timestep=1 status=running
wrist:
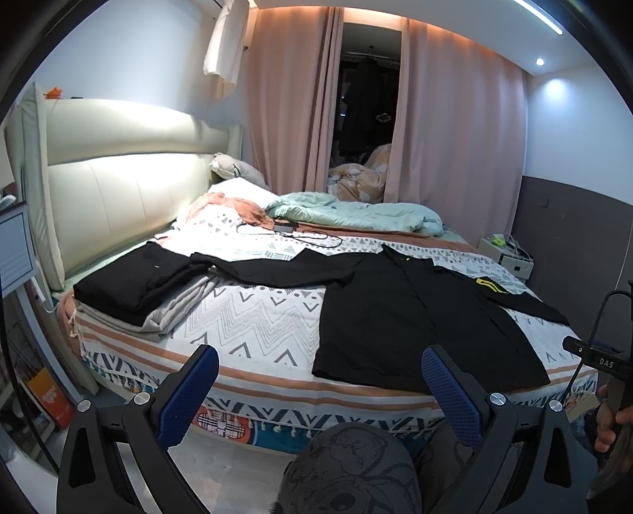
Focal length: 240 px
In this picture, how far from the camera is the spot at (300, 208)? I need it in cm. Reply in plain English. Its depth is about 138.0 cm.
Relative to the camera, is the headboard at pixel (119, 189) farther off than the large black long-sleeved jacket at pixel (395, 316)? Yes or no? Yes
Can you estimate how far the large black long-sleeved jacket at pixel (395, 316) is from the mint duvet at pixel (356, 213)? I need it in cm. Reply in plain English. It comes to 110.1 cm.
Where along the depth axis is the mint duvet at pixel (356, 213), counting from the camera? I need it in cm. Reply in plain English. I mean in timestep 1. Maybe 152.2 cm.
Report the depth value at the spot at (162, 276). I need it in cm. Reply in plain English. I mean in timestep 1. Close to 43.6 cm.
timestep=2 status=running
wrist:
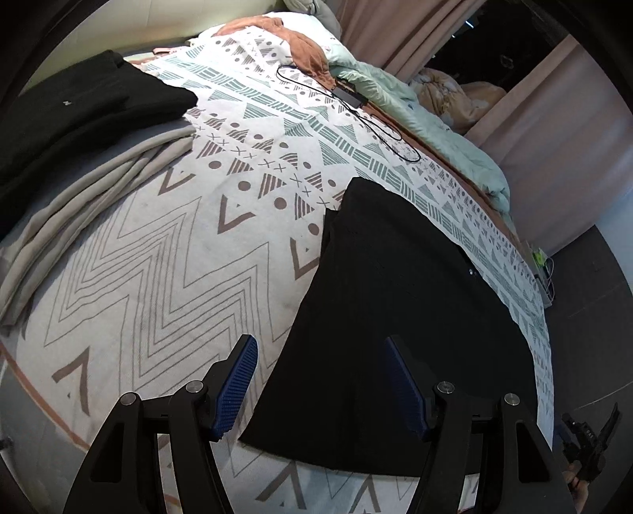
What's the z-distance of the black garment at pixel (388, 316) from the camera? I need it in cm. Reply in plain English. Somewhere near 23.0 cm.
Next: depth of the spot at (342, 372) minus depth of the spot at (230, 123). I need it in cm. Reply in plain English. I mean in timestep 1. That's about -130.4 cm.
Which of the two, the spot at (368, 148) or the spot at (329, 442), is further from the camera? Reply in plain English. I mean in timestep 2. I'd go with the spot at (368, 148).
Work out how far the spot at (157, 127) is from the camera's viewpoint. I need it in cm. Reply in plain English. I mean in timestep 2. It's 18.3 cm away.
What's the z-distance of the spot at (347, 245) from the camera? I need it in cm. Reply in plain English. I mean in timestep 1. I'd say 103.7 cm.
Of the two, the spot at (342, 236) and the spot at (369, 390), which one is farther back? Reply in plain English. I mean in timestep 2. The spot at (342, 236) sits farther back.
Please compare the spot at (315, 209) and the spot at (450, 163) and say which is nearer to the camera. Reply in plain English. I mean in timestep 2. The spot at (315, 209) is closer.
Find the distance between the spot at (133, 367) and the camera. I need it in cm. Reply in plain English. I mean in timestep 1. I'd estimate 33.2 cm.
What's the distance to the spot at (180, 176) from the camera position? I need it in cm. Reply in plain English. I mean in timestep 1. Maybe 106.7 cm.
